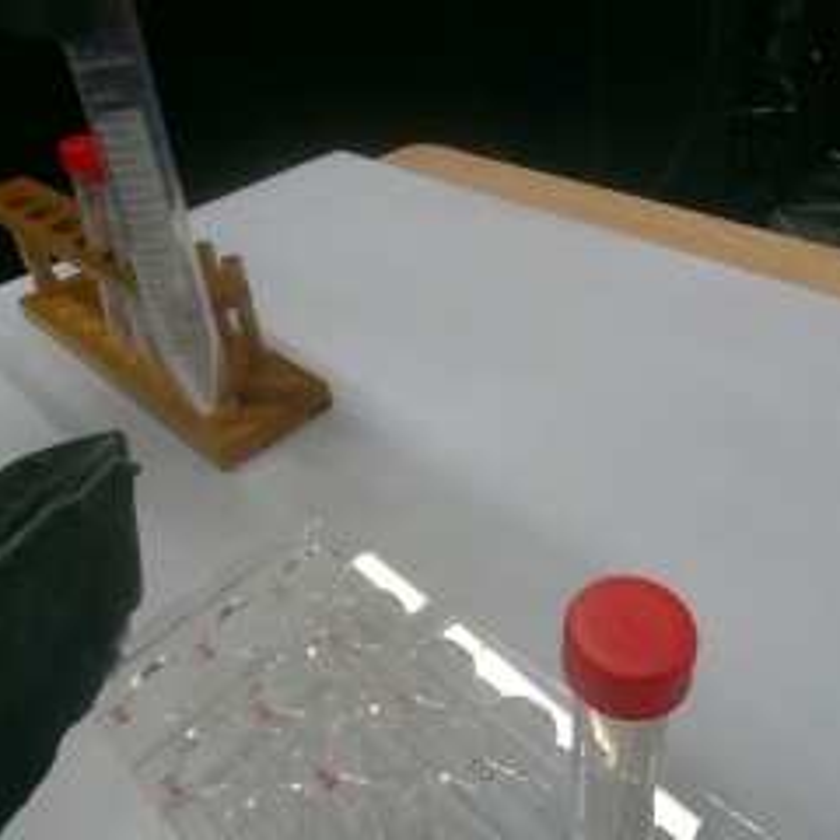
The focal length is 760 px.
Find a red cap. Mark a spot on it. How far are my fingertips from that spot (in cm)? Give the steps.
Where the fingertips would meet: pixel (489, 463), depth ≈ 11.2 cm
Red cap: pixel (628, 621), depth ≈ 12.0 cm
Ahead = object depth - fingertip depth = 12.0 - 11.2 = 0.8 cm
Right of the fingertips ≈ 2.3 cm
Down from the fingertips ≈ 2.5 cm
Total distance = √(ahead² + right² + down²) = √(0.8² + 2.3² + 2.5²) = 3.5 cm
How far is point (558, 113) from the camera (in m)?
1.694
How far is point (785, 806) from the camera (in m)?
0.215
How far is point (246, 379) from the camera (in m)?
0.387
